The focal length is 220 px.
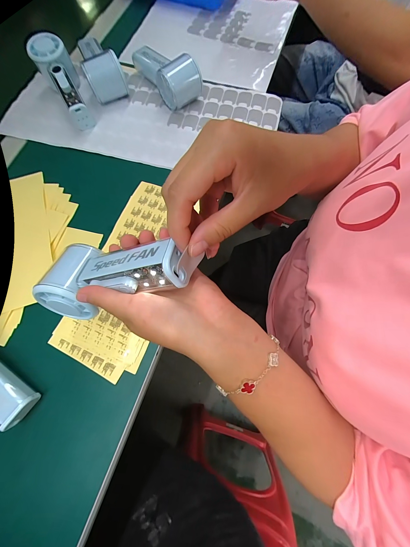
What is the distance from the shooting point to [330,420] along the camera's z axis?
18.9cm

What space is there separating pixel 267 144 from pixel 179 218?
7.0 cm

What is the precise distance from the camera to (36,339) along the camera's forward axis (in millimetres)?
282

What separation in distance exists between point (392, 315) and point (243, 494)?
579 mm

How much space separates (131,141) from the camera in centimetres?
36.9

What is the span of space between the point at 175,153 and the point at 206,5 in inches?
14.90

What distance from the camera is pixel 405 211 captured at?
0.164m

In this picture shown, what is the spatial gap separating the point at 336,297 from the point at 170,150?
0.332 meters

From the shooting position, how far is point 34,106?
15.19 inches

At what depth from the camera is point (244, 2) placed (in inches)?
17.18

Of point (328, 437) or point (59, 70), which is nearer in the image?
point (328, 437)

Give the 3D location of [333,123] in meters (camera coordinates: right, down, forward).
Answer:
(0.331, -0.388, 0.565)

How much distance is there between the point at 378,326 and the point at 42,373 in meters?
0.357

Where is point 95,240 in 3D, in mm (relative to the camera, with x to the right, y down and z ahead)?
(-161, -49, 322)

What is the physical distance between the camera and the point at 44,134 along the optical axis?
37.5cm

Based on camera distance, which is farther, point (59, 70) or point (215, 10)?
point (215, 10)

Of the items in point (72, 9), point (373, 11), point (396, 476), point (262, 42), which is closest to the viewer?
point (396, 476)

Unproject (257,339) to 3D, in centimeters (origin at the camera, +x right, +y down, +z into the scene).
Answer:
(4.0, 5.0, 16.6)

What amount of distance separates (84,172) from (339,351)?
41.9 cm

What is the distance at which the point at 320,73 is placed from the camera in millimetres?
661

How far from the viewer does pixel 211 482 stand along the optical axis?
426 millimetres

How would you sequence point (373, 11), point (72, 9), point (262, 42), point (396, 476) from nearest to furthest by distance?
point (396, 476) → point (373, 11) → point (262, 42) → point (72, 9)

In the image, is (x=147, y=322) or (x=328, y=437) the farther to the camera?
(x=328, y=437)
